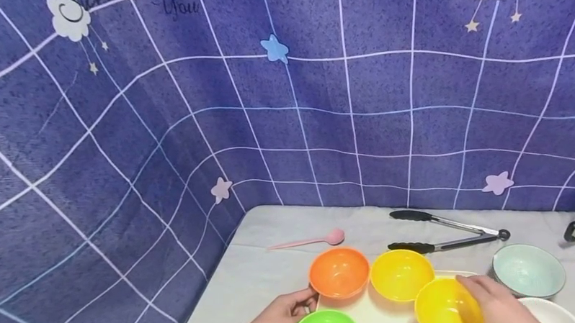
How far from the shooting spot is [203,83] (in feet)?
2.16

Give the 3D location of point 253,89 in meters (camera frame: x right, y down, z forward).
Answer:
(-0.057, -0.142, 0.635)

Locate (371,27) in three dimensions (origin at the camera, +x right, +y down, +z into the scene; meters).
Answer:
(0.123, -0.217, 0.495)

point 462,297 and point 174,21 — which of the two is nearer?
point 462,297

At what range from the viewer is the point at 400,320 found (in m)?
0.56

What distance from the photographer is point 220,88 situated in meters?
0.66

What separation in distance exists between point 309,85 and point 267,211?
411mm

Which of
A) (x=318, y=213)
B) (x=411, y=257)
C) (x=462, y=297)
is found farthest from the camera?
(x=318, y=213)

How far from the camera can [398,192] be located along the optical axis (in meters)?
0.74

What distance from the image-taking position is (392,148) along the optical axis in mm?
632

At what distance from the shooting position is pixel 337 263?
2.099ft

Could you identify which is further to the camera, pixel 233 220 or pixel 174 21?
pixel 233 220

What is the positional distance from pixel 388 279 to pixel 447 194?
25.5 centimetres

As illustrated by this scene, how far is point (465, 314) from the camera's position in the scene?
0.48 meters

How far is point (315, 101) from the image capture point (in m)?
0.60

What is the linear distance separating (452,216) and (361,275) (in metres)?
0.26

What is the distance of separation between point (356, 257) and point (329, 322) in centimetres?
14.7

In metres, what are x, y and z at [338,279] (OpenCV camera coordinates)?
(0.095, 0.247, 0.629)

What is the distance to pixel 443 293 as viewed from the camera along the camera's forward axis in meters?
0.49

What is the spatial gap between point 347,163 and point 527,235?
16.03 inches

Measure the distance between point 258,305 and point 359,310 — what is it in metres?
0.19

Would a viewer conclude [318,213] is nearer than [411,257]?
No

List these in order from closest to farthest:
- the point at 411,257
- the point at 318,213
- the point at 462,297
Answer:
1. the point at 462,297
2. the point at 411,257
3. the point at 318,213
